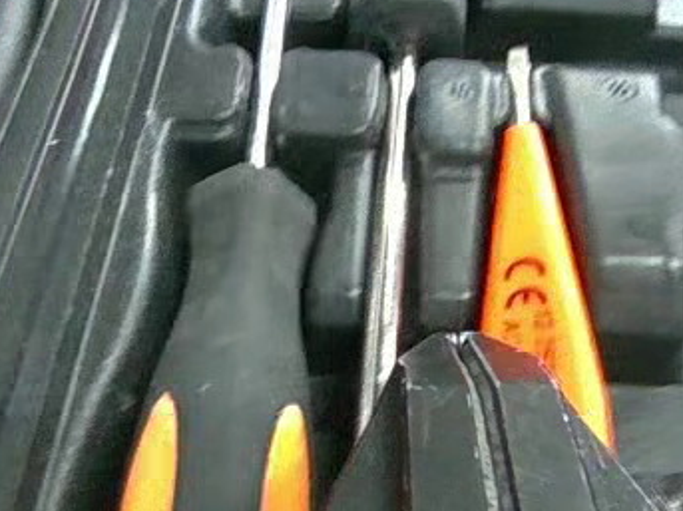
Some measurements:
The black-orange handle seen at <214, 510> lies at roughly 8.3 centimeters from the camera.
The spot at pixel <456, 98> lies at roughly 12.6 centimeters from the camera.
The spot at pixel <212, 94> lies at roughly 12.8 centimeters from the camera.
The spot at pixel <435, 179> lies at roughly 12.2 centimeters from the camera.
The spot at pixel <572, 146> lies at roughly 11.9 centimeters from the camera.
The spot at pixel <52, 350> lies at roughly 9.7 centimeters from the camera.
